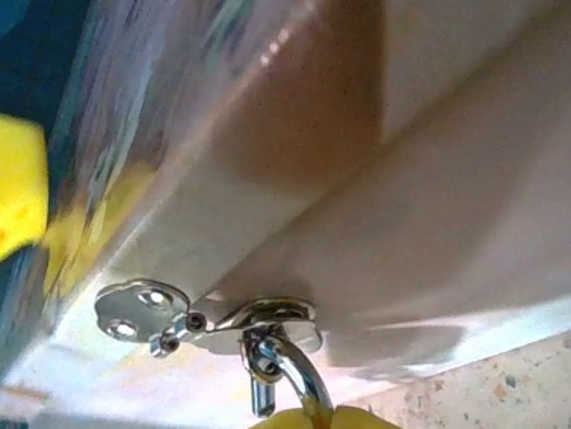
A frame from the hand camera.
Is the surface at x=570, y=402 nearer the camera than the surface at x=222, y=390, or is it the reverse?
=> the surface at x=570, y=402
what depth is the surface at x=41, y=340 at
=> around 0.107 meters
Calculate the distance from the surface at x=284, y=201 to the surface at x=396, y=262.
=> around 0.022 meters
